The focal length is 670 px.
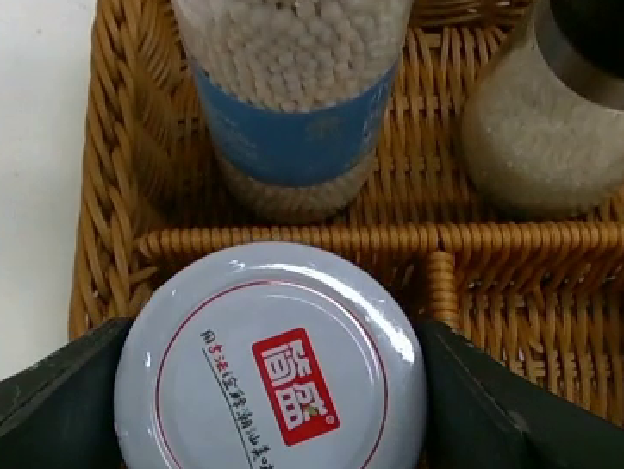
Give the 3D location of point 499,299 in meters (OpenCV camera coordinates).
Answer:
(0.067, 0.023, 0.241)

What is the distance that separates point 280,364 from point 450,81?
17.9cm

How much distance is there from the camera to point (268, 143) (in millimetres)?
187

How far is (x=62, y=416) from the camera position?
0.102 meters

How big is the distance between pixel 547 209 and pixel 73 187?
0.595 ft

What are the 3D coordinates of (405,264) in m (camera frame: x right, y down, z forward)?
(0.028, 0.009, 0.204)

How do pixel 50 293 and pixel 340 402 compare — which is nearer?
pixel 340 402

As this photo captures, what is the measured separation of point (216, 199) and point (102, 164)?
6.0 cm

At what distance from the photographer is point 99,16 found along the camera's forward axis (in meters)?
0.222

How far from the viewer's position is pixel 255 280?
13.4cm

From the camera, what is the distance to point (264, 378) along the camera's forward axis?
12.9 centimetres

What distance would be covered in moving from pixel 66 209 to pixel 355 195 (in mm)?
115

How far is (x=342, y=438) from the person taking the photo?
126mm

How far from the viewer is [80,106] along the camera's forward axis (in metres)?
0.281

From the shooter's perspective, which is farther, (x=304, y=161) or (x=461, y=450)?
(x=304, y=161)

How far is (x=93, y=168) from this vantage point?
0.203 meters

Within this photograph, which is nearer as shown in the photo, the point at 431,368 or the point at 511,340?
the point at 431,368

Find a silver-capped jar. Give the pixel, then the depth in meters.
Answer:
(292, 28), 0.138 meters

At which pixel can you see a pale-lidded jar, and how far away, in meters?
[271,400], 0.128 meters
